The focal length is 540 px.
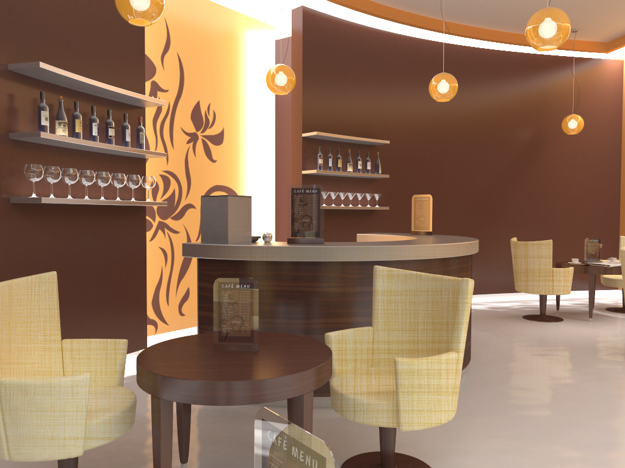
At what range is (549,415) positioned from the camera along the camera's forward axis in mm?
3534

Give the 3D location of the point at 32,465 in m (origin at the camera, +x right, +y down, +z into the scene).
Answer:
(-1.45, 1.20, 2.80)

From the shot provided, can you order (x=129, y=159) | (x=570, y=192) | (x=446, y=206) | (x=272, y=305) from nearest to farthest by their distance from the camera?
(x=272, y=305), (x=129, y=159), (x=446, y=206), (x=570, y=192)

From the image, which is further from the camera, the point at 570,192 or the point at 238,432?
the point at 570,192

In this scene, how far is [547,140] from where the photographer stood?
8442mm

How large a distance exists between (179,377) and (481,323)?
5.16 meters

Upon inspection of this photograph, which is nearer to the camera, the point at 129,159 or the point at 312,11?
the point at 129,159

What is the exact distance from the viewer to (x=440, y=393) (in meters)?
2.42

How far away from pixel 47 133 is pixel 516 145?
270 inches

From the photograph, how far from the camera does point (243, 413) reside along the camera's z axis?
11.6ft

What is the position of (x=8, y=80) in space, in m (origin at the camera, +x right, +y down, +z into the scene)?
(-1.98, -1.00, 3.53)

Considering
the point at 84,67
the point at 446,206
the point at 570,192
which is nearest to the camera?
the point at 84,67

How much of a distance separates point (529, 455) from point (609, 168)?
23.4 ft

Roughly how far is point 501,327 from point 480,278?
1984 millimetres

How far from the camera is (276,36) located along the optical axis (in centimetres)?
783

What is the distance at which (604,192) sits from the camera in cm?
868

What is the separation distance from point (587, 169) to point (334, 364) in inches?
290

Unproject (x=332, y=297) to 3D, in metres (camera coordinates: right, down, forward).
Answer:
(0.14, 0.42, 3.59)

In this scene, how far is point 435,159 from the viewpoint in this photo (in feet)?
25.7

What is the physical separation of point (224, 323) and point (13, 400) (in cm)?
87

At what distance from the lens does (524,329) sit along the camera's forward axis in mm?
6161

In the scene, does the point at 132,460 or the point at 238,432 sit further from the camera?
the point at 238,432

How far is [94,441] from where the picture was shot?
2204mm
